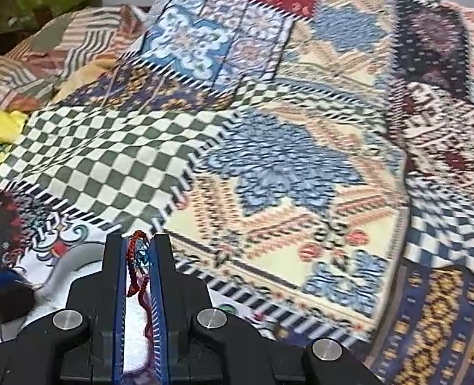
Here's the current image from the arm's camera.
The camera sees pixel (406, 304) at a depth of 21.9cm.
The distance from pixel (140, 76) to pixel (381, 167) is 35.7cm.
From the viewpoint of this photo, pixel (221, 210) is 27.5cm away.
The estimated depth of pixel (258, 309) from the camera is 23.6cm.
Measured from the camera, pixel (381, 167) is 33.4cm away.
